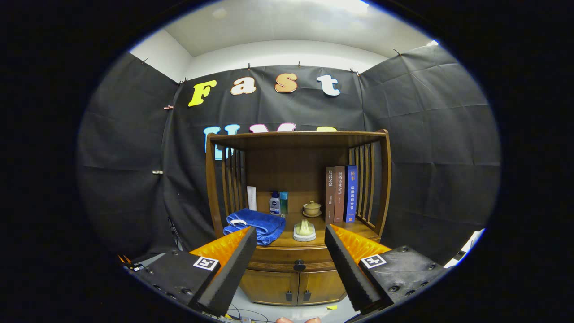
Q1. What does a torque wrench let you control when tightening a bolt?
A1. How tightly it's turned

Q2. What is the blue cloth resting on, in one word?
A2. Cabinet

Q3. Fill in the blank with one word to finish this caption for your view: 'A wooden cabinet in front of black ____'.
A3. Curtains

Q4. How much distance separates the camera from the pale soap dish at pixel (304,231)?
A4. Roughly 42.5 centimeters.

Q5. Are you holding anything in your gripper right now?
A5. No, my gripper is open and there is nothing between its fingers.

